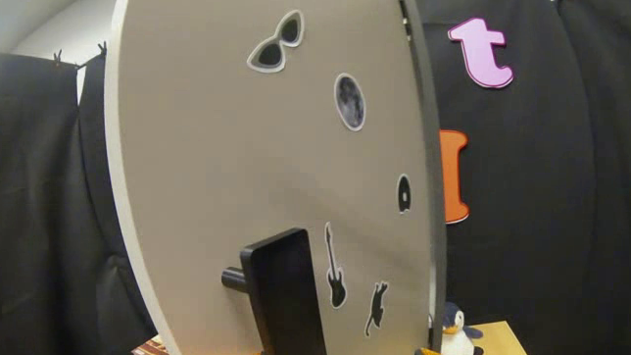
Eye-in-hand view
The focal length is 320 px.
Query: What is the distance between the point at (468,211) and the point at (567,330), measured point to point? Give it in centimeters.
Result: About 63.7 centimeters.
Query: depth of the point at (132,298)
Give it in centimeters.
Result: Roughly 89.1 centimeters.
Query: The point at (510,248) from the point at (472,244), distance? Give it in centimeters.
Result: roughly 12.6 centimeters
Query: What depth would a depth sensor at the camera report for the point at (472,244)? Give it in centimeters.
Result: Approximately 82.4 centimeters.
